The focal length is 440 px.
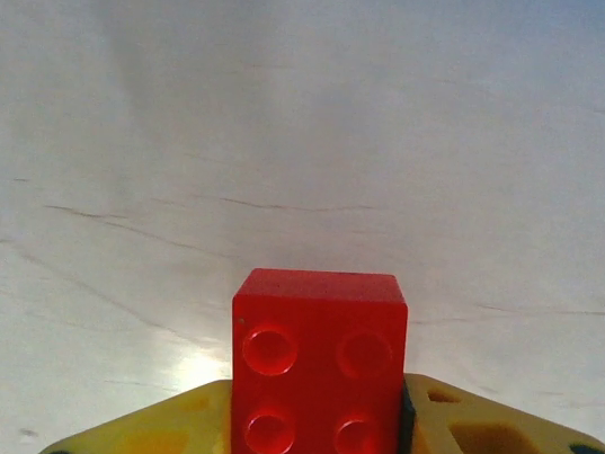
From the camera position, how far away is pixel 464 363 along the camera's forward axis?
123 millimetres

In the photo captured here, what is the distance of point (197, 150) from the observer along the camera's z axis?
114mm

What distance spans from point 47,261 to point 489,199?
0.119 m

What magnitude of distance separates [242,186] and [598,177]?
0.299 feet

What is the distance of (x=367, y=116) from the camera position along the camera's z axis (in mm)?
110

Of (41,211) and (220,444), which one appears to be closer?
(220,444)

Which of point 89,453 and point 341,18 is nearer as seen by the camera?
point 89,453

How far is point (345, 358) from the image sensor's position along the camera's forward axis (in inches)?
3.07

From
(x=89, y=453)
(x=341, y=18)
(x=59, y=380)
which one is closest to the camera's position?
(x=89, y=453)

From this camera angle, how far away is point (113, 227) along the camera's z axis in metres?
0.119

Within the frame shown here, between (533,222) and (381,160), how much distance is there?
4.3cm

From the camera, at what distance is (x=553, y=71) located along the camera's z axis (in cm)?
10.6

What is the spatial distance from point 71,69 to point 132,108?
17mm

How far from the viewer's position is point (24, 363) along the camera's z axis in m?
0.128

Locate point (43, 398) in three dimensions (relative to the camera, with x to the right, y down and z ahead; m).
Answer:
(-0.077, 0.051, 0.130)

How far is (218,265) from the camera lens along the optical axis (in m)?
0.120

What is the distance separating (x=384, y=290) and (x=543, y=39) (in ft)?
0.239

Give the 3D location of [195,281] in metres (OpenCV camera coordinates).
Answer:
(-0.029, 0.015, 0.121)

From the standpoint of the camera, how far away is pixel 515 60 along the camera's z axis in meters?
0.106

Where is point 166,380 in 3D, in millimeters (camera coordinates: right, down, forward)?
(-39, 44, 127)

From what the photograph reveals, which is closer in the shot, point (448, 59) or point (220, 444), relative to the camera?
point (220, 444)

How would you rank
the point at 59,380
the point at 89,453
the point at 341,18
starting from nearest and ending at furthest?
1. the point at 89,453
2. the point at 341,18
3. the point at 59,380

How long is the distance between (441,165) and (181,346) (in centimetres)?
8.6
